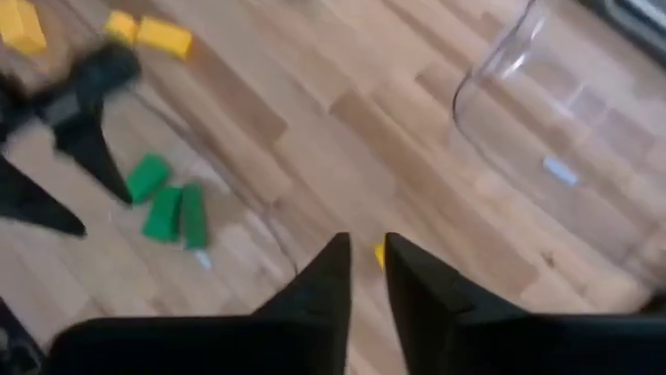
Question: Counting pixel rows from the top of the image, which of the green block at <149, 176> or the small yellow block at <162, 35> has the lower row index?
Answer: The small yellow block

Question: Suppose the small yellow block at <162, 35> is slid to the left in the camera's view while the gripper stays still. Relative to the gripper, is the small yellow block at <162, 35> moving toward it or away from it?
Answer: Away from it

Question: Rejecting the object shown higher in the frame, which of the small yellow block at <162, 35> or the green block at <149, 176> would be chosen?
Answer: The green block

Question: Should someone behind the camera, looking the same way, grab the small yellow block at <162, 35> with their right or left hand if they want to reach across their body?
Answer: Right

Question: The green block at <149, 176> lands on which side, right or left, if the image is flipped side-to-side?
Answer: Right

